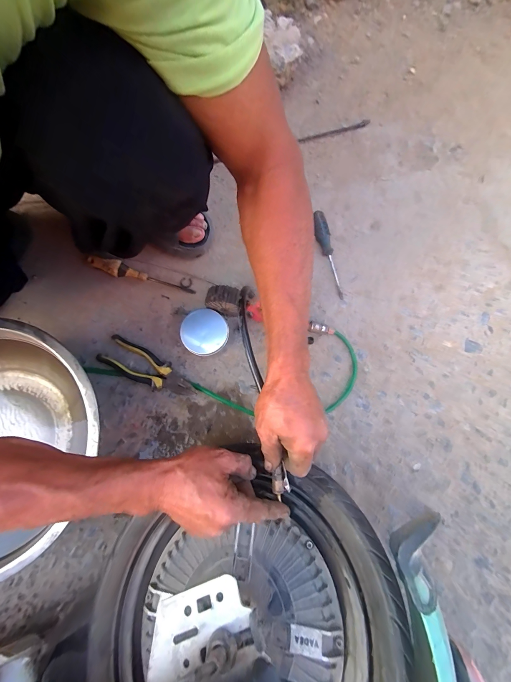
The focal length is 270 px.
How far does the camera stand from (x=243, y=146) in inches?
9.21

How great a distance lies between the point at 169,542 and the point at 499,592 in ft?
1.841

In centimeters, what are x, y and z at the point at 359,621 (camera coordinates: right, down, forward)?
(10.5, 28.3, 26.8)

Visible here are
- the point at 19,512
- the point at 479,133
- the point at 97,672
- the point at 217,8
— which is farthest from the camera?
the point at 479,133

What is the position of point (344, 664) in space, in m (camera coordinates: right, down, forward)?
(0.086, 0.314, 0.258)

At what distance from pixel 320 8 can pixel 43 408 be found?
3.525 ft

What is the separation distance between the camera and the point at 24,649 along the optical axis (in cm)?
30.8

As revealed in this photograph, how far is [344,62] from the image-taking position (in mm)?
678

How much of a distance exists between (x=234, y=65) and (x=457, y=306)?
587mm

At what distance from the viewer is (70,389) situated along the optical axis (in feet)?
1.528

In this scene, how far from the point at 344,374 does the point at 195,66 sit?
0.473m

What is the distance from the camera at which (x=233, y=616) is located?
0.239 m

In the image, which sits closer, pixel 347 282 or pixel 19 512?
pixel 19 512

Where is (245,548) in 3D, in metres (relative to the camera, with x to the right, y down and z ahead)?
(-0.012, 0.236, 0.302)

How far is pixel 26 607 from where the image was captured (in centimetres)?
42.5

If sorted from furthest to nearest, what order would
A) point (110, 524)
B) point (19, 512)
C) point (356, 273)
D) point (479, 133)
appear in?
point (479, 133)
point (356, 273)
point (110, 524)
point (19, 512)

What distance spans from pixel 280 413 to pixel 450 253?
1.851ft

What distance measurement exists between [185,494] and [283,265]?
0.258 meters

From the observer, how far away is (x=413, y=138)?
0.627 m

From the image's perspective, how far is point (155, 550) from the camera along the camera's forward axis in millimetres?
326

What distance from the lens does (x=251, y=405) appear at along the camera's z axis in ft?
1.634

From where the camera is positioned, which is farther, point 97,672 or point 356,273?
point 356,273

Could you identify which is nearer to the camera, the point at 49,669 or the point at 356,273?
the point at 49,669
